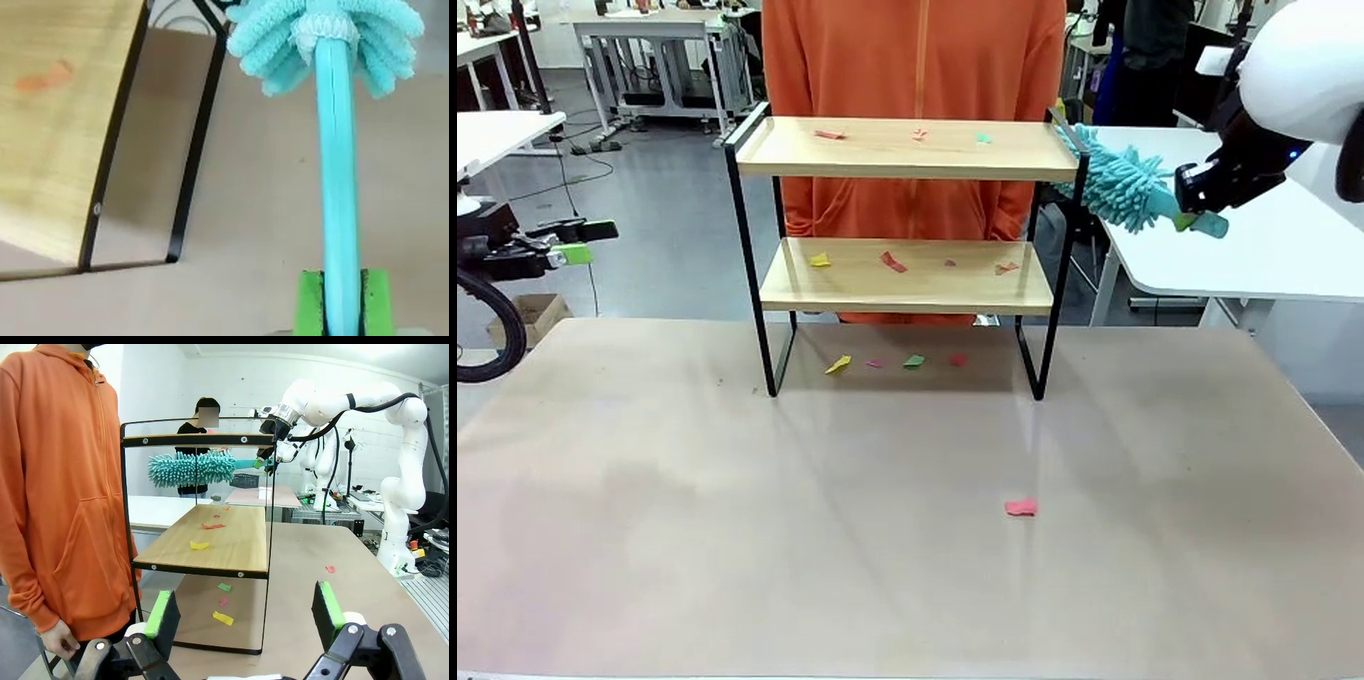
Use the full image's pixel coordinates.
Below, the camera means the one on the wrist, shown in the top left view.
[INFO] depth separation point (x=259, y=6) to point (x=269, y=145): 29.3 cm.
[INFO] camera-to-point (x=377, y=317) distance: 11.7 cm.
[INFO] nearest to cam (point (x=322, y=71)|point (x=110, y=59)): Point (x=322, y=71).
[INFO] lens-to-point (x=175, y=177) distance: 45.1 cm.
